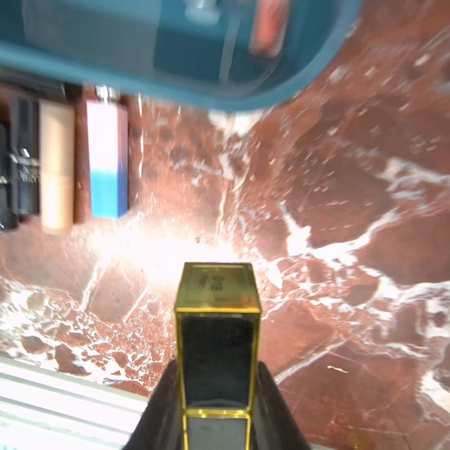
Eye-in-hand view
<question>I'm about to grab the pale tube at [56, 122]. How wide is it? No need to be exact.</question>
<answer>21 mm</answer>
